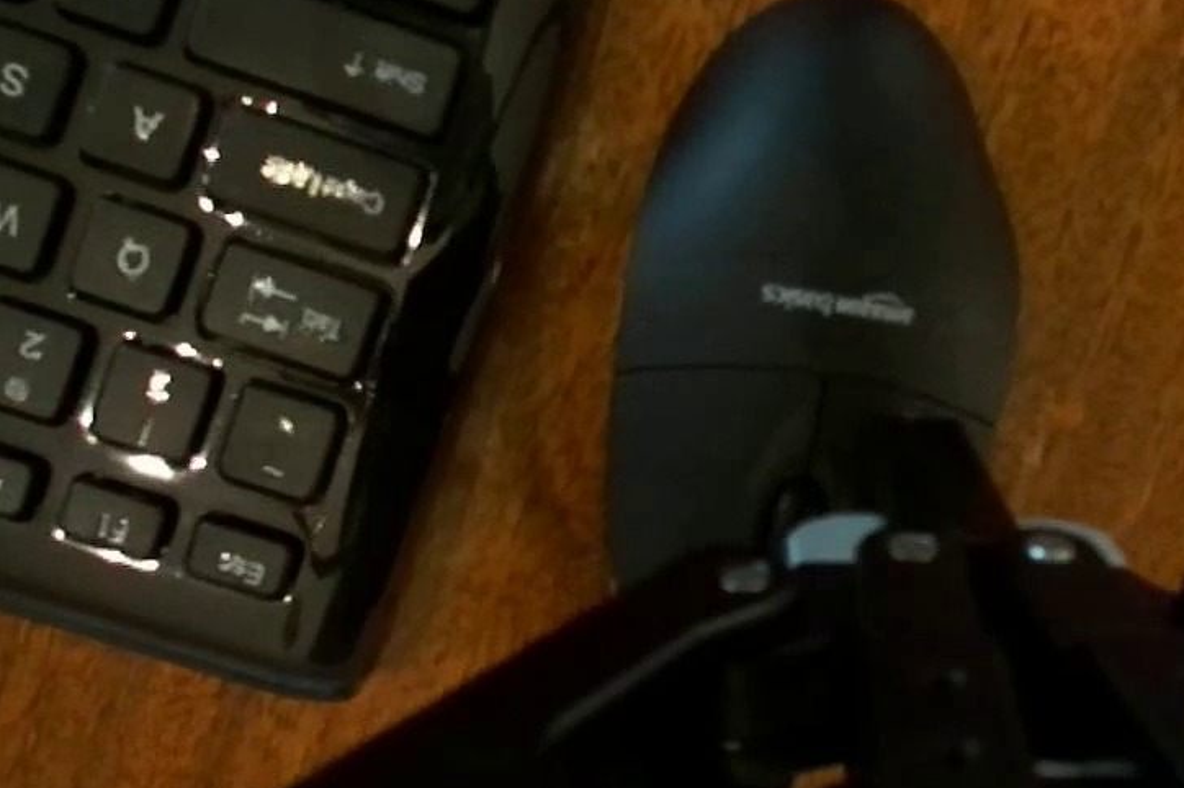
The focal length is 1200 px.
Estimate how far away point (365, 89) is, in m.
0.175
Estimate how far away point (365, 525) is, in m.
0.179
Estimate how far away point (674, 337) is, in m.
0.173
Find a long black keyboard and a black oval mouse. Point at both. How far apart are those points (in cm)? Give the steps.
Long black keyboard: pixel (40, 123), depth ≈ 17.0 cm
Black oval mouse: pixel (823, 172), depth ≈ 17.1 cm
Gap in the image plane ≈ 11.1 cm
Depth gap = 17.1 − 17.0 = 0.1 cm
Distance = √(gap in the image plane² + depth gap²) = √(11.1² + 0.1²) = 11.1 cm
